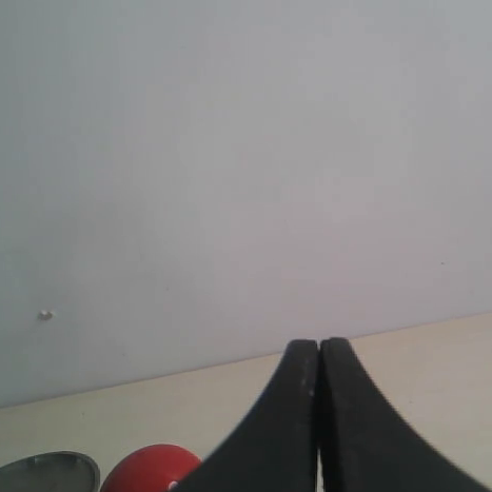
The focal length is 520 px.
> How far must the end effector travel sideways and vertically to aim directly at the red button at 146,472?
12.9 centimeters to the left, 24.5 centimeters down
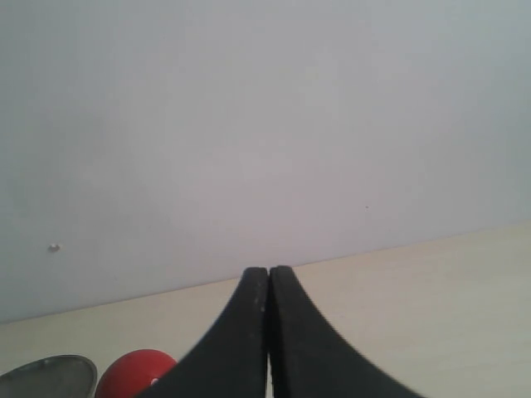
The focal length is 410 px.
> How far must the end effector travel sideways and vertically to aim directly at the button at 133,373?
12.9 centimeters to the left, 24.6 centimeters down
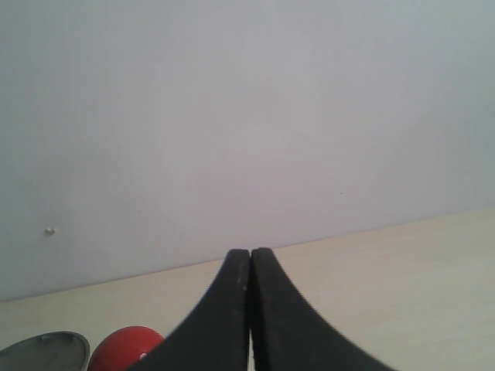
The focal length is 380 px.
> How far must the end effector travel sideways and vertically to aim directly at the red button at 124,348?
12.8 centimeters to the left, 24.6 centimeters down
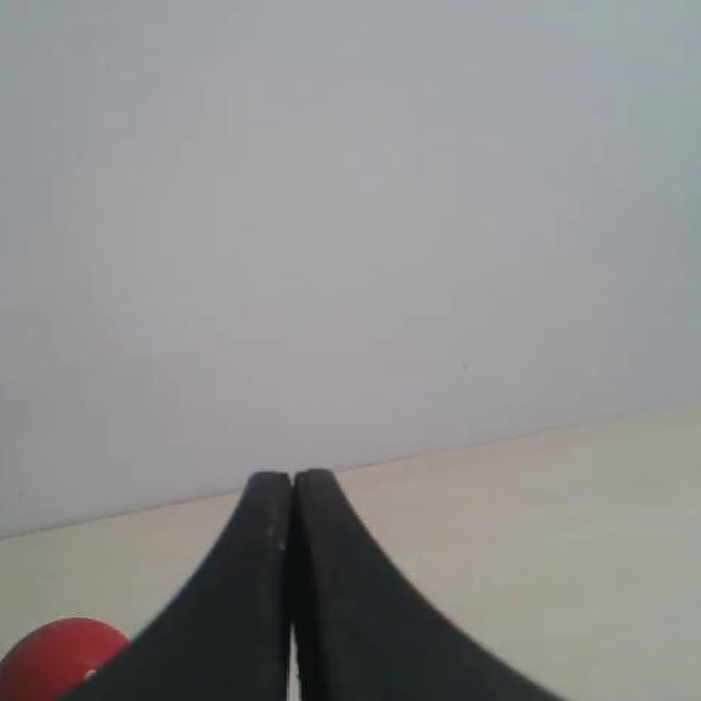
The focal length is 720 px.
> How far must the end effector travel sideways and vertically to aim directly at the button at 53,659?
12.9 centimeters to the left, 24.6 centimeters down
